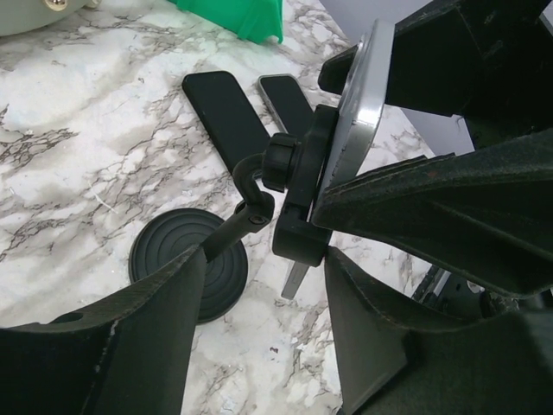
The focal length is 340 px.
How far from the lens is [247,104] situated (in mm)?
438

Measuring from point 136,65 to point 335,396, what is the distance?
0.43m

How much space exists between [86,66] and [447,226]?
0.39 metres

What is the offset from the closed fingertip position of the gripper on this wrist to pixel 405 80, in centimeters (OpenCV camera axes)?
(6.6, -8.1, 1.0)

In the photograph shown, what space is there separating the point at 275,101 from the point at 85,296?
333 millimetres

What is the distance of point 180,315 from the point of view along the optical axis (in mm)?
112

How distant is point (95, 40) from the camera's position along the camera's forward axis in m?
0.37

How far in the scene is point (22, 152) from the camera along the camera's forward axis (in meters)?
0.29

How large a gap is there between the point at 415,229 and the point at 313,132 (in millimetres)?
60

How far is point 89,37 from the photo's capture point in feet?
1.22

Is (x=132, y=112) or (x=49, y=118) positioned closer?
(x=49, y=118)

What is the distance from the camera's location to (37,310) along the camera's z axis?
0.25m

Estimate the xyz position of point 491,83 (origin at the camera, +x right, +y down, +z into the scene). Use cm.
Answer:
(9.9, -6.0, 15.6)

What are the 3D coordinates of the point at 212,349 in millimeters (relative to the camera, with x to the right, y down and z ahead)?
(-61, 126, 308)

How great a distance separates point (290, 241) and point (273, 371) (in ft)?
0.79

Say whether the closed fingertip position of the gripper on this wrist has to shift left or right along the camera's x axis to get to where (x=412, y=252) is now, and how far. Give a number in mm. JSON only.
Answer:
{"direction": "right", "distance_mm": 53}

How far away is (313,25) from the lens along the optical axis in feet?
2.05

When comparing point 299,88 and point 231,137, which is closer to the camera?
point 231,137

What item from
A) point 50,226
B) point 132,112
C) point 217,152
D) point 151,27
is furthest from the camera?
point 151,27

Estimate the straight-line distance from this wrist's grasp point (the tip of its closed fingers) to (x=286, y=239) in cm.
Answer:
1.8

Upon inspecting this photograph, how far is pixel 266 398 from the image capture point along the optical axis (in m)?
0.32

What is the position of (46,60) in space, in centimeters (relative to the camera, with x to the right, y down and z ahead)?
(-23.4, -15.1, 33.5)

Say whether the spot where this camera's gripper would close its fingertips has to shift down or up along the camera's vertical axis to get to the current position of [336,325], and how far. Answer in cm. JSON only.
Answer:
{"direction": "down", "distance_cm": 2.0}

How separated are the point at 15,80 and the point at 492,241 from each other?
39.8cm

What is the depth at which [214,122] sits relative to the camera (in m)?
0.40

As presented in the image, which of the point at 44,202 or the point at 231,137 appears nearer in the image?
the point at 44,202

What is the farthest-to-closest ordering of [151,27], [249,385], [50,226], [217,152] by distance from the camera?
[151,27], [217,152], [249,385], [50,226]
